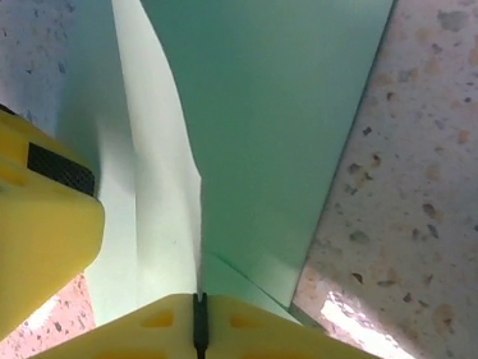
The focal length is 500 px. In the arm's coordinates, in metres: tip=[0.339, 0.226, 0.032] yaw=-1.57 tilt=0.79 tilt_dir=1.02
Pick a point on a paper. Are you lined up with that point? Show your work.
Paper: at (276, 14)
Where the gripper would land, going straight down: (276, 282)
Gap right in the picture ≈ 0.000 m
Gap up in the picture ≈ 0.059 m
Picture right, in the arm's axes = (cos(yaw), sin(yaw)) = (cos(-1.57), sin(-1.57)) = (0.001, -1.000)
Picture up, in the arm's axes = (-sin(yaw), cos(yaw)) = (1.000, 0.001)
Move = gap right · picture right + gap up · picture up = 0.000 · (0.001, -1.000) + 0.059 · (1.000, 0.001) = (0.059, 0.000) m
New position = tip + move = (0.339, 0.226) + (0.059, 0.000) = (0.398, 0.226) m
Distance to move = √(0.059² + 0.000²) = 0.059 m
Lined up (within 0.02 m)? 0.059 ≥ 0.02, so no
